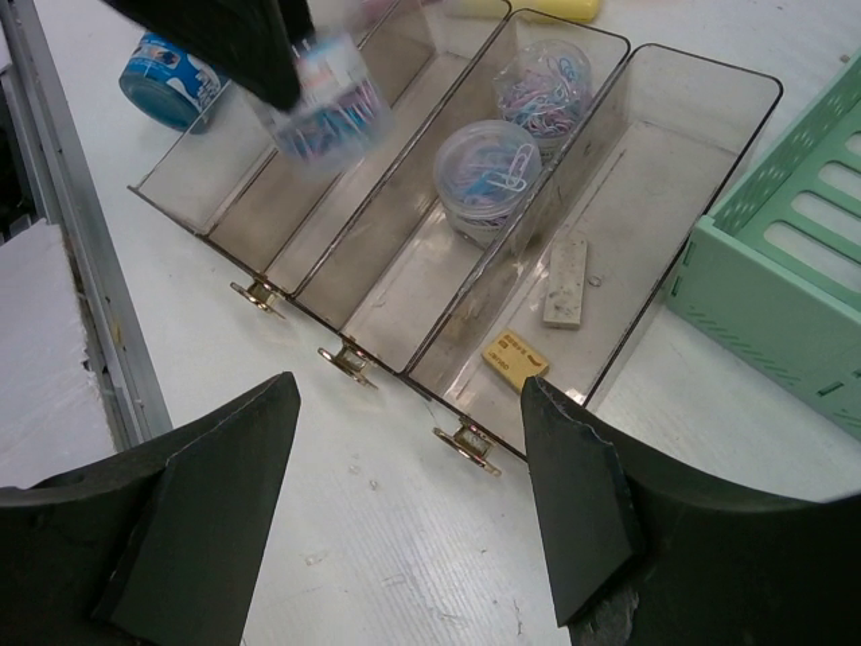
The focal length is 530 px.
**If the blue-lidded jar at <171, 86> is struck on the side facing away from the white eraser at <563, 306>, which way does it get knocked from the camera's view, left or right?**
right

**Would the centre of the photo get closer to the blue-lidded jar if the blue-lidded jar were nudged slightly leftward?**
no

**If you slide a sheet of paper down over the printed photo from its top edge, which of the white eraser at <563, 306> or the blue-lidded jar gets hidden first?**
the blue-lidded jar

